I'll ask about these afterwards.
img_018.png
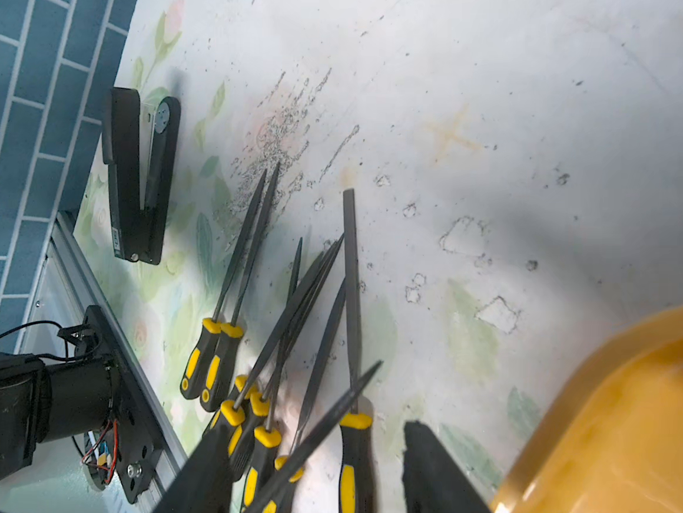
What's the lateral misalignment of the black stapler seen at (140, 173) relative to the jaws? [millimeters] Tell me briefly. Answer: Approximately 155 mm left.
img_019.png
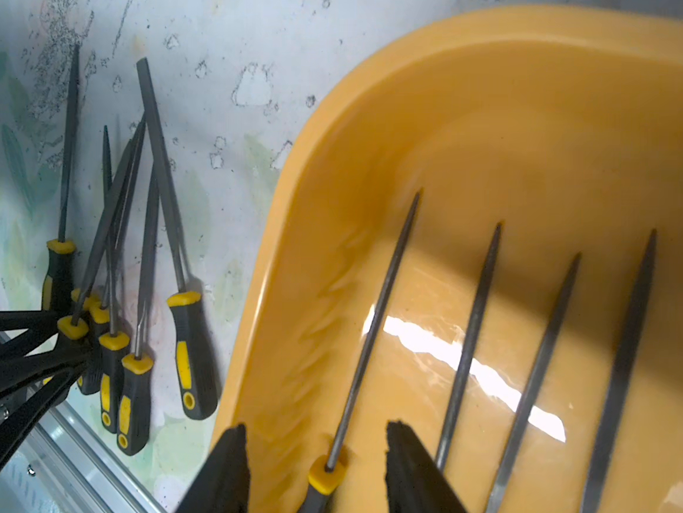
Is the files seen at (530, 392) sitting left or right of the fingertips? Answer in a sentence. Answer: I'd say right.
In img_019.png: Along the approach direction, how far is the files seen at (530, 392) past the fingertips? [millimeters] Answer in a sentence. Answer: The files seen at (530, 392) are 33 mm ahead.
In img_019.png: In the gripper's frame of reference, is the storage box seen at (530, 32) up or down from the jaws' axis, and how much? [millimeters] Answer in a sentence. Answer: Nudge it 83 mm up.
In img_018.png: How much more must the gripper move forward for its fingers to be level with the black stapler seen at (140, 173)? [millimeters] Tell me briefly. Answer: The black stapler seen at (140, 173): 278 mm.
